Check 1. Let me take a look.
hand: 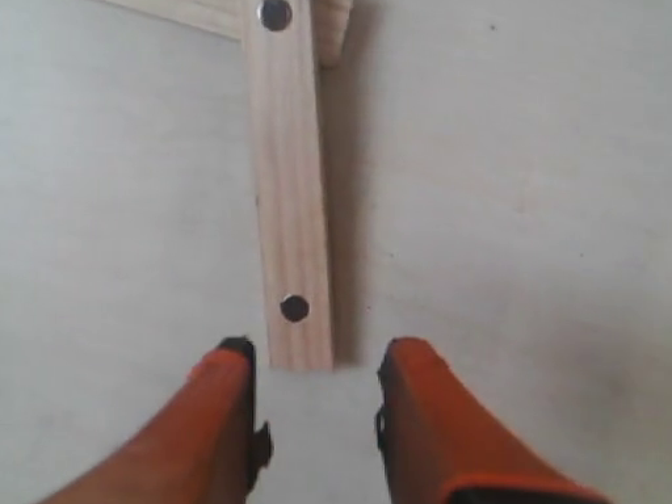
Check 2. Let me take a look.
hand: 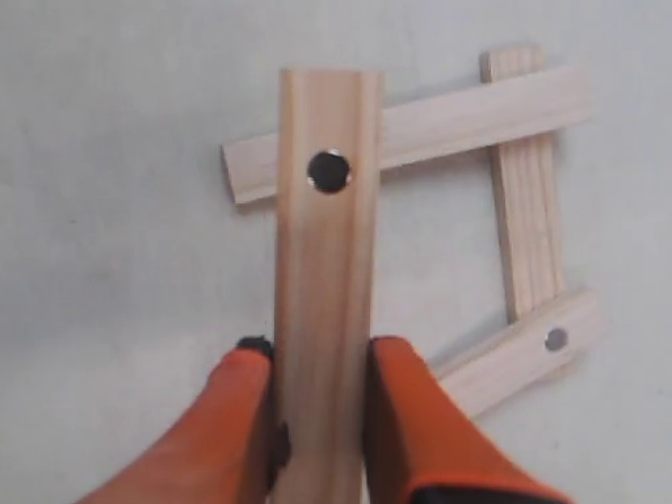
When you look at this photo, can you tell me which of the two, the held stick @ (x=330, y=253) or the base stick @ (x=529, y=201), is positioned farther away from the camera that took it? The base stick
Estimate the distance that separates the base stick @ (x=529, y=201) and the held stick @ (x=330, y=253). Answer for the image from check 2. Roughly 119 millimetres
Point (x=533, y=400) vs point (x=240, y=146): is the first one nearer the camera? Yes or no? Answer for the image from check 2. No
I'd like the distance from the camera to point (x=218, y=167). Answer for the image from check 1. Roughly 173 millimetres
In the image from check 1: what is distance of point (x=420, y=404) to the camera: Roughly 93 millimetres
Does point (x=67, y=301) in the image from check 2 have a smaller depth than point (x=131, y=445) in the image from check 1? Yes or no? No
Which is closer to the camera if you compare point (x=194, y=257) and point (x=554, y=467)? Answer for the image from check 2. Point (x=194, y=257)
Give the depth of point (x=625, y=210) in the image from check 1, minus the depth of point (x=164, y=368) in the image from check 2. -25 millimetres
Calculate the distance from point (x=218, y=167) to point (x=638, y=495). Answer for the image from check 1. Roughly 139 millimetres
